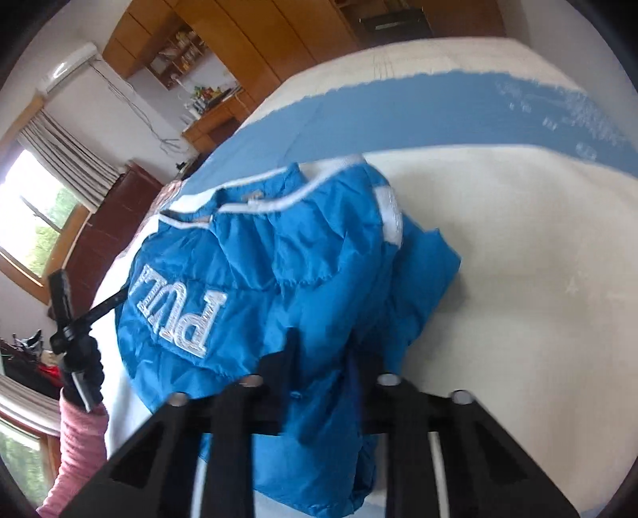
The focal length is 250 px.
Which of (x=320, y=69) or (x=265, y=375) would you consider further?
(x=320, y=69)

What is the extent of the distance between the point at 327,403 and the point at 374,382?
1.28 inches

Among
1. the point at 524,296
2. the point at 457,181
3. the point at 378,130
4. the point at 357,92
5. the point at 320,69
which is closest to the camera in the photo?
the point at 524,296

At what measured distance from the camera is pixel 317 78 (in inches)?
23.19

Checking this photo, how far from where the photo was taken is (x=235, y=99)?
1.779m

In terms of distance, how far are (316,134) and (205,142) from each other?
2.718 metres

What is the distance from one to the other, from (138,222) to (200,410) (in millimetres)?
2611

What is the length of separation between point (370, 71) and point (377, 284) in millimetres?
611

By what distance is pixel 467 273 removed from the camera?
15.6 cm

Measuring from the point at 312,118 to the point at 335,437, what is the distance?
0.489 metres

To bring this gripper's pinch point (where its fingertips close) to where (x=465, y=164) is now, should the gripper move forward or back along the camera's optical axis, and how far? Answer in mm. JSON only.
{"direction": "forward", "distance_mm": 70}

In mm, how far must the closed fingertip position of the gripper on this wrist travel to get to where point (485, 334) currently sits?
109

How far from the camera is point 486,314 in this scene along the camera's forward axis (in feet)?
0.446

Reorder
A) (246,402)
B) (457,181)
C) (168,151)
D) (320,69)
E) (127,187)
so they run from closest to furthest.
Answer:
(246,402) → (457,181) → (320,69) → (127,187) → (168,151)

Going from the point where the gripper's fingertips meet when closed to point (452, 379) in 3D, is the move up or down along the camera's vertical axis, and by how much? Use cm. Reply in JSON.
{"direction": "down", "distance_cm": 3.2}

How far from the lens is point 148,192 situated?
6.413 feet

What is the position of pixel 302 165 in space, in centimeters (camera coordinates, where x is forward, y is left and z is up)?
(32.7, 2.5, 15.5)

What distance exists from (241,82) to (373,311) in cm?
237.6

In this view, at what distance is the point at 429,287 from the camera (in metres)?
0.133

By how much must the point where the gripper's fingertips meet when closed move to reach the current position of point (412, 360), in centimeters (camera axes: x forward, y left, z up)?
(1.8, -6.1, -2.2)

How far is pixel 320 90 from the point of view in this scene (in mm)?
495

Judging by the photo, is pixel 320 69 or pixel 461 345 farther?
pixel 320 69

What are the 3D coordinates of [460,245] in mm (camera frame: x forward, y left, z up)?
(168, -110, 21)

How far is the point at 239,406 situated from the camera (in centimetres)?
6.2

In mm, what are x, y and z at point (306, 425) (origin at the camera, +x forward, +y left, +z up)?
(89, 6, -65)

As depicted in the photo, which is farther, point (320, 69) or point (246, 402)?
point (320, 69)

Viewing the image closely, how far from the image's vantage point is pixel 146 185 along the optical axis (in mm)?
1935
